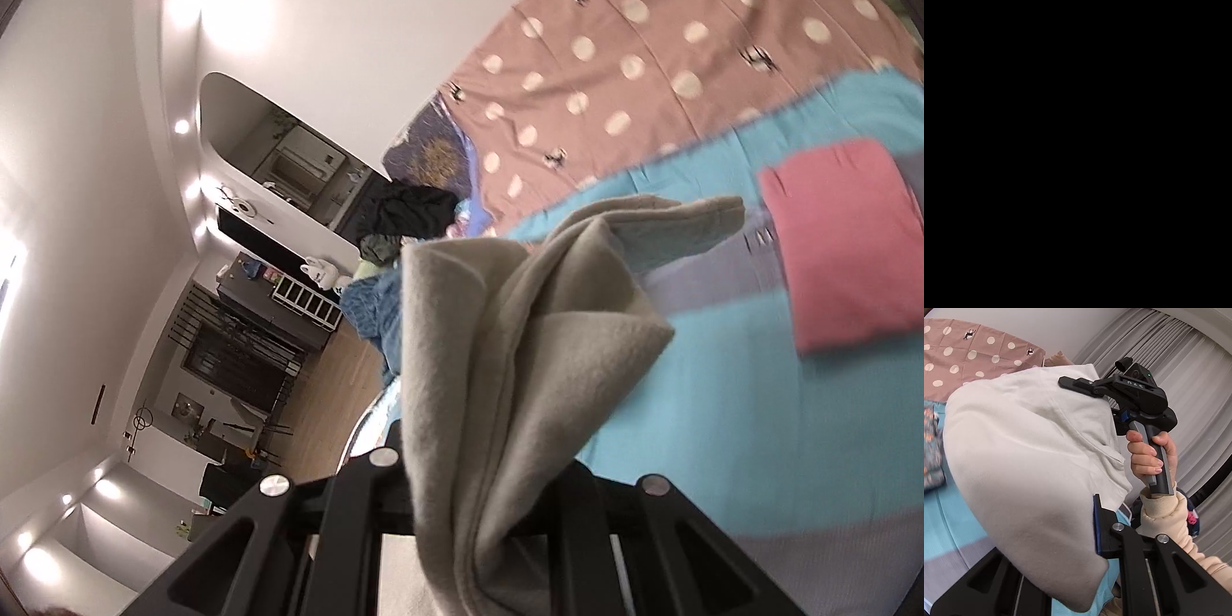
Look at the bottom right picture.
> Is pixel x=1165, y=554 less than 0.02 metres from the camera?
Nope.
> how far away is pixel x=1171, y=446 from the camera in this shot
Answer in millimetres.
199
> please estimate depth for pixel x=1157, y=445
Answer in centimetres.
19.7
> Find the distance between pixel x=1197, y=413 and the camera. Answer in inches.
34.1
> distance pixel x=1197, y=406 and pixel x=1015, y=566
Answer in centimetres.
140.2
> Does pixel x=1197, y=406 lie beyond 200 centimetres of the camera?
Nope.
